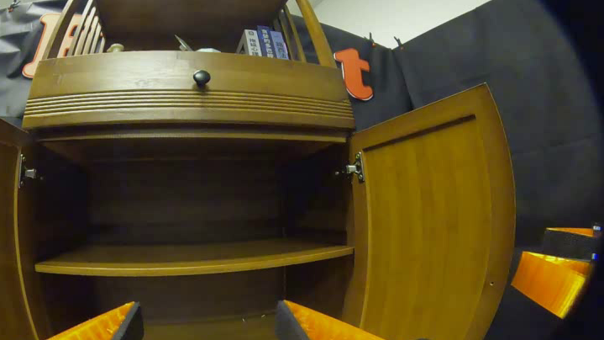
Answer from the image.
Measure the cabinet at (x=187, y=98) to pixel (x=30, y=290), straight line. (in centimeters)
Answer: 38.6 centimetres
In this image, which is closer: the cabinet at (x=187, y=98) or pixel (x=230, y=35)?
Answer: the cabinet at (x=187, y=98)
What is the true 3D distance from pixel (x=50, y=316) to pixel (x=159, y=219)? (in centimeters)
Answer: 39.8 centimetres
Work out whether pixel (x=232, y=118) or pixel (x=159, y=219) is the more distant one.
Answer: pixel (x=159, y=219)
What is the depth value of pixel (x=24, y=285)? (in centimeters)
Answer: 16.8 centimetres
nearer the camera? pixel (x=386, y=47) or pixel (x=30, y=290)
Answer: pixel (x=30, y=290)
How far into the scene is pixel (x=50, y=316), counting from the camera? (in centimeters)
Answer: 21.1 centimetres
